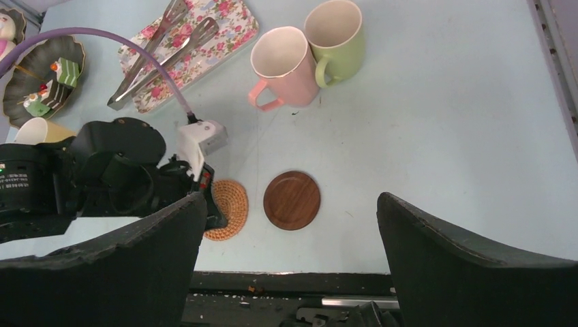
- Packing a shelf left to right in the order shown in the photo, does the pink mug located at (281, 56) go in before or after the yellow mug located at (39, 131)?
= after
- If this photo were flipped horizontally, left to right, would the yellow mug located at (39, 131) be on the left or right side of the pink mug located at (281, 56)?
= right
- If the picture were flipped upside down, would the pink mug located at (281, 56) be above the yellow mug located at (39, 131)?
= no
